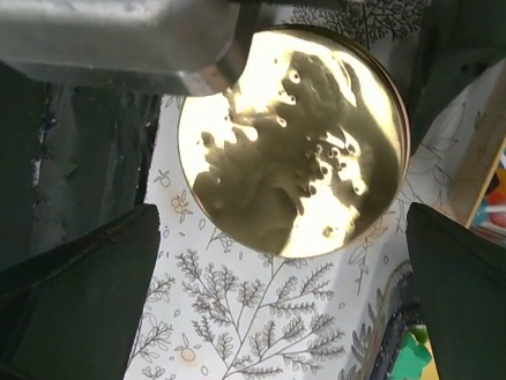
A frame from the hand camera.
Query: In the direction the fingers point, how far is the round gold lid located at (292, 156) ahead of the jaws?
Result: About 0.8 inches.
